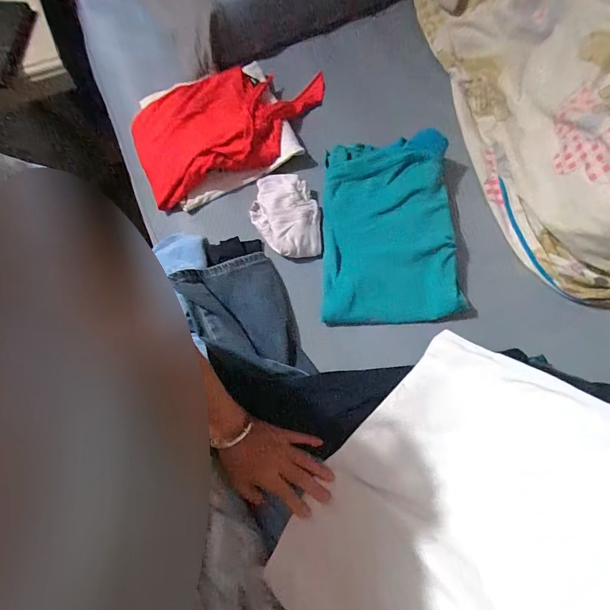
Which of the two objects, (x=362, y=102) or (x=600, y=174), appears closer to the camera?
(x=600, y=174)

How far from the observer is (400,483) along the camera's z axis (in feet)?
1.533

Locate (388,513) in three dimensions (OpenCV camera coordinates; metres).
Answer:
(0.101, 0.253, 0.452)

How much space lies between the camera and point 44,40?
2.406 feet

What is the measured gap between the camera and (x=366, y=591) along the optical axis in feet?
1.366

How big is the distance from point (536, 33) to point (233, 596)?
97.1 centimetres

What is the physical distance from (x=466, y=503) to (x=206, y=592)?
31.6 cm

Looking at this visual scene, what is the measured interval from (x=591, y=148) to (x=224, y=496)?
69.4cm

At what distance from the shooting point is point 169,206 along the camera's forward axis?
2.129ft

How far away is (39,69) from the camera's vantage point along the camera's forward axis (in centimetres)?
73.7

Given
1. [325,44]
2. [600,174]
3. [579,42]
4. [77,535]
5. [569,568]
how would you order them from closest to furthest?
1. [569,568]
2. [77,535]
3. [600,174]
4. [579,42]
5. [325,44]

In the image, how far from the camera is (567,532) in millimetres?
378

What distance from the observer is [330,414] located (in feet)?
1.671

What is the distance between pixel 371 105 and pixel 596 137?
0.719m

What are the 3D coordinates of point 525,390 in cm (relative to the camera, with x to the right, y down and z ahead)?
(27.9, 10.8, 47.1)

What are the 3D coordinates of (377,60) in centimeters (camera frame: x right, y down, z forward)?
(18.2, -61.6, 93.8)

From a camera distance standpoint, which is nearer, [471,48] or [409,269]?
[409,269]

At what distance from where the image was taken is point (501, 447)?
45.6 centimetres

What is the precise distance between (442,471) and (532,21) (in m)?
0.762

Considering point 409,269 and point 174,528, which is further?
point 409,269

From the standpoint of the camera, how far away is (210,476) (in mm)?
463

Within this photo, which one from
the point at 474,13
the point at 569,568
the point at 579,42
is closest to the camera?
the point at 569,568

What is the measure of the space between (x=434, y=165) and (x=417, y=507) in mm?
523
